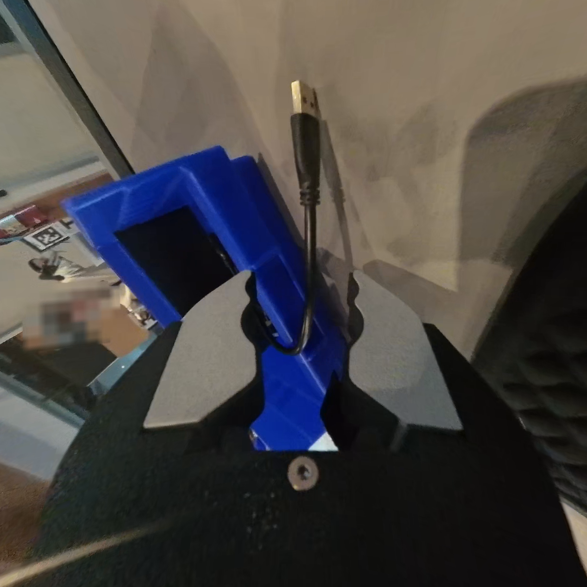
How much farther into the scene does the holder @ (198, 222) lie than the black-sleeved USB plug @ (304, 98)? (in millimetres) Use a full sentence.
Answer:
The additional distance from the camera to the holder @ (198, 222), beyond the black-sleeved USB plug @ (304, 98), is 168 mm.
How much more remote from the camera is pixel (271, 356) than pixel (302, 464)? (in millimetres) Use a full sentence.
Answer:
Behind pixel (302, 464), at a greater camera distance, sits pixel (271, 356), by 253 mm.
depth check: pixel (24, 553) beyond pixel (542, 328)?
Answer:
Yes
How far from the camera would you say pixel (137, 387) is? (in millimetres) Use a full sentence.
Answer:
From the viewpoint of this photo, pixel (137, 387) is 71 mm away.
